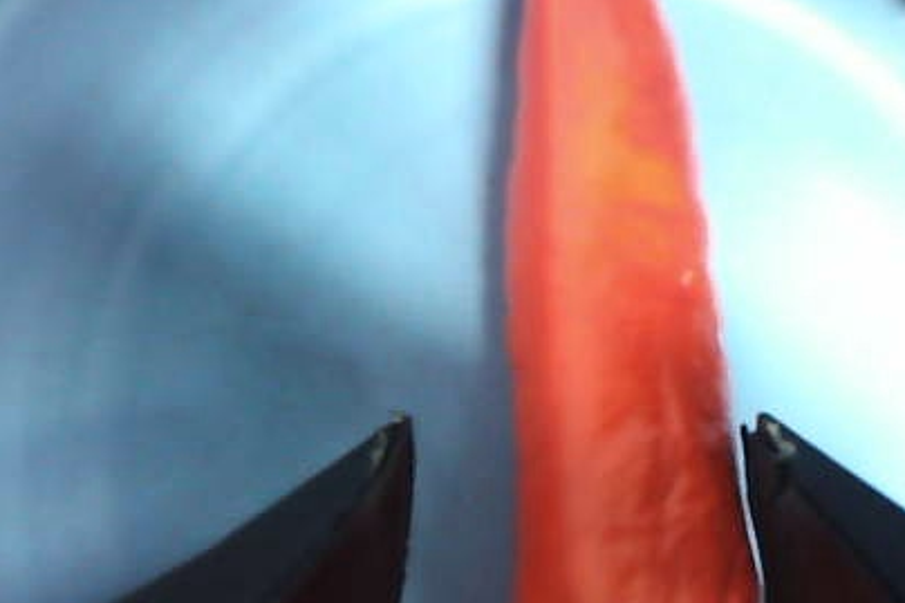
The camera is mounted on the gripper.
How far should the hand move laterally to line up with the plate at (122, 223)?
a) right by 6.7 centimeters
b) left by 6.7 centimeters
b) left by 6.7 centimeters
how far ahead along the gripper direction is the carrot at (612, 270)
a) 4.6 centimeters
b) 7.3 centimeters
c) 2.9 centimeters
c) 2.9 centimeters
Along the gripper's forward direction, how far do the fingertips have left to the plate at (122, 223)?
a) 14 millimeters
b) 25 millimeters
b) 25 millimeters
